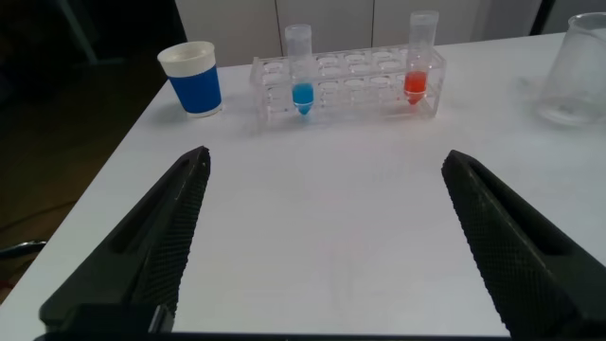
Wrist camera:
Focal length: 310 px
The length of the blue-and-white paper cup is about 10.7 cm.
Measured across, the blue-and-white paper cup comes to 6.4 cm.
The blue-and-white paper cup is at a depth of 42.6 cm.
